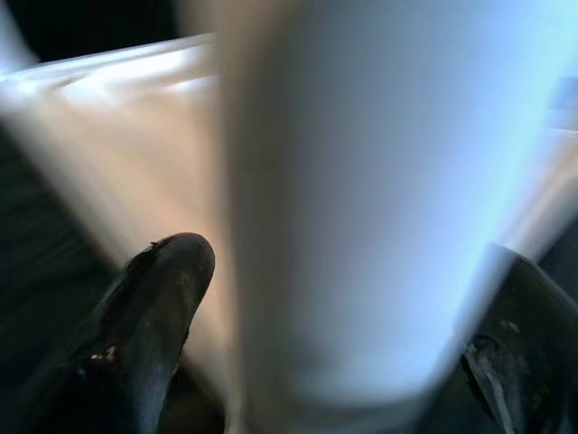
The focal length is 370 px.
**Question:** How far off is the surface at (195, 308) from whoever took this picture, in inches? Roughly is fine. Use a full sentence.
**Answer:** The range from the camera to the surface at (195, 308) is 3 in.

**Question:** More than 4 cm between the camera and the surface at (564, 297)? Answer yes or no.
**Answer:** Yes

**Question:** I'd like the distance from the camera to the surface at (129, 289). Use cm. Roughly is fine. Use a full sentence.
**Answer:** In this image, the depth of the surface at (129, 289) is roughly 7 cm.

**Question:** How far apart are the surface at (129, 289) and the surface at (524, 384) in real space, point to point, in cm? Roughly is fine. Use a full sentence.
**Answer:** Taking depth into account, the surface at (129, 289) and the surface at (524, 384) are 7 cm apart.

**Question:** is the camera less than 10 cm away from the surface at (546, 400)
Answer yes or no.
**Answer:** Yes

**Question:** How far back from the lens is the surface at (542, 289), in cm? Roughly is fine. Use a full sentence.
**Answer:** The surface at (542, 289) is at a depth of 6 cm.

